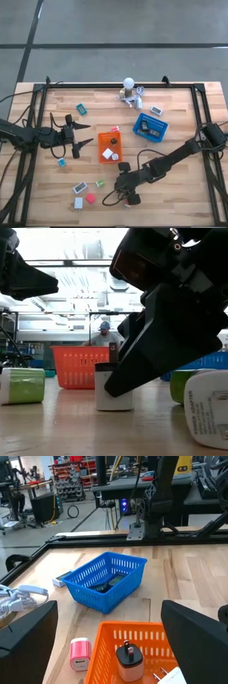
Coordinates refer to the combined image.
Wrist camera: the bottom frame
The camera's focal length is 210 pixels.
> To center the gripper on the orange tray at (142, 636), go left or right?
Right.
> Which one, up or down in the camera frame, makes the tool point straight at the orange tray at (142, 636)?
Down.
